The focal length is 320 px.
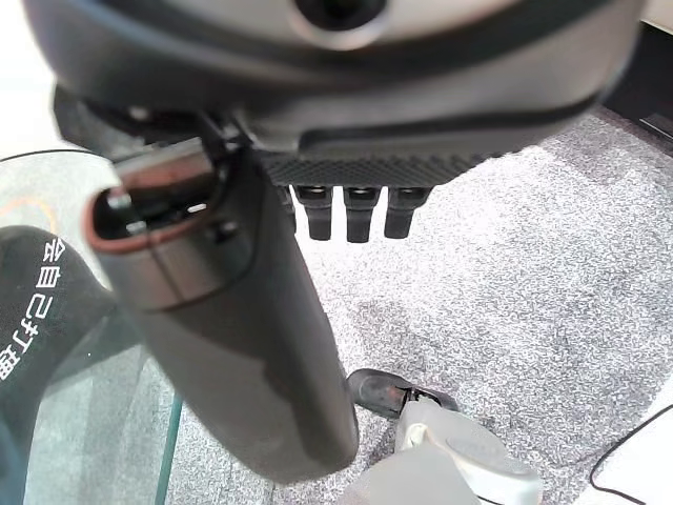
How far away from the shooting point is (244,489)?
583mm

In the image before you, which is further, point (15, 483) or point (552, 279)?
point (552, 279)

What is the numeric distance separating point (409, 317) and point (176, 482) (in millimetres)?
554

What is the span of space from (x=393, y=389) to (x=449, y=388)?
103 mm

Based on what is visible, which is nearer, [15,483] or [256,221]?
[256,221]

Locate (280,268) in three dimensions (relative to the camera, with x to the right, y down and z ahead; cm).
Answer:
(-1.2, 0.1, 7.0)

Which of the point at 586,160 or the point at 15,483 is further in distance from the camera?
the point at 586,160

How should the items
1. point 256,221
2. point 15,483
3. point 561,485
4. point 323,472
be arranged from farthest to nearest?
point 561,485
point 15,483
point 323,472
point 256,221

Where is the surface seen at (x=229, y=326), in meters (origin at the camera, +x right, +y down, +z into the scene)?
(-0.022, 0.013, 0.067)

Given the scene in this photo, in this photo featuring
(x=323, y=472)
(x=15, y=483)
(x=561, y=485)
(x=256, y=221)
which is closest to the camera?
(x=256, y=221)

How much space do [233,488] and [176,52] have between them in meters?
0.720

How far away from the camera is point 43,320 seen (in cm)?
34.0

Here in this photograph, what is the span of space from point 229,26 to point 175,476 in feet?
2.582

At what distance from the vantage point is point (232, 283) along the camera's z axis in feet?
0.208

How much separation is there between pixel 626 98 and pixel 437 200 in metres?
0.396

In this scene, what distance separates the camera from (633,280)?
552 mm

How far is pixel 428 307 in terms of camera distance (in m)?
0.610

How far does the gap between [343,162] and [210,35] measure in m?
0.036

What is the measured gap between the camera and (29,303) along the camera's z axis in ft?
1.143

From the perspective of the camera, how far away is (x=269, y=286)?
68 millimetres

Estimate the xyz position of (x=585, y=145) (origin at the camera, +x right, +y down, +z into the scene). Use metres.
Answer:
(0.507, -0.235, 0.631)

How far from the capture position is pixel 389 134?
0.056 metres

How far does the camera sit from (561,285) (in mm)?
574
